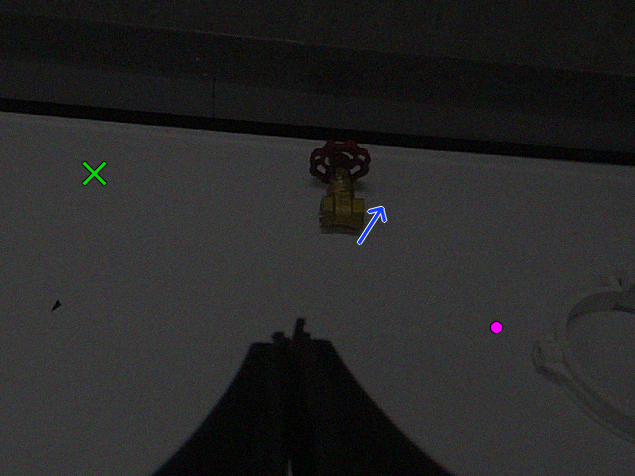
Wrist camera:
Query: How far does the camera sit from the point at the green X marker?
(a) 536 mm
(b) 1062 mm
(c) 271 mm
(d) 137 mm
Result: (a)
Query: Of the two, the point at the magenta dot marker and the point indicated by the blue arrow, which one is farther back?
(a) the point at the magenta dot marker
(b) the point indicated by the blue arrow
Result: (b)
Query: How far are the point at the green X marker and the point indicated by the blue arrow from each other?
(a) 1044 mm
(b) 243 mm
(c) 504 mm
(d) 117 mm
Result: (b)
